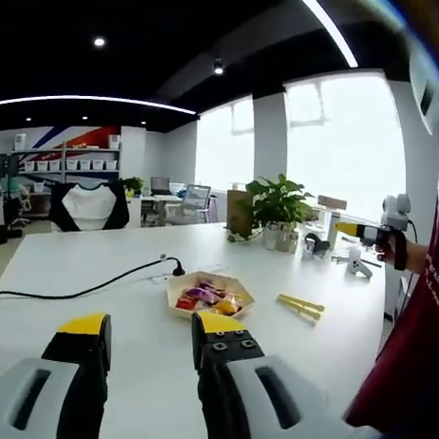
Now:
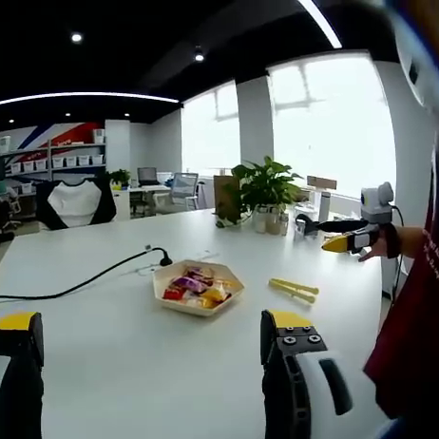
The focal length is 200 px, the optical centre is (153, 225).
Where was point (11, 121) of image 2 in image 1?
[29, 119]
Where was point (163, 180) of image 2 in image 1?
[176, 190]
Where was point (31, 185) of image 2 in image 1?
[43, 185]
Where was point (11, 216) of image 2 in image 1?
[21, 213]
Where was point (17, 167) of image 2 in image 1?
[31, 166]
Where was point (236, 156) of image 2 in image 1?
[249, 171]
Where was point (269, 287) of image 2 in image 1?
[277, 302]
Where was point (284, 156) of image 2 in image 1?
[297, 174]
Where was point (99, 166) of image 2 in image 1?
[112, 172]
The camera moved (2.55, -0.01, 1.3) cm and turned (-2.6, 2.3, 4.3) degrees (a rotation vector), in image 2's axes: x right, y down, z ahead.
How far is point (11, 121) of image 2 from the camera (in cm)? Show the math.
In image 1: (29, 119)
Lens distortion: too large to triangulate
Depth ~ 341.2 cm
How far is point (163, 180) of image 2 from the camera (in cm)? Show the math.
In image 1: (176, 190)
Lens distortion: small
Without the rotation = (176, 190) rotated by (2.6, -2.3, -4.3) degrees = (165, 179)
Shift in x = 165 - 163 = 2 px, too small to triangulate
Depth ~ 352.2 cm
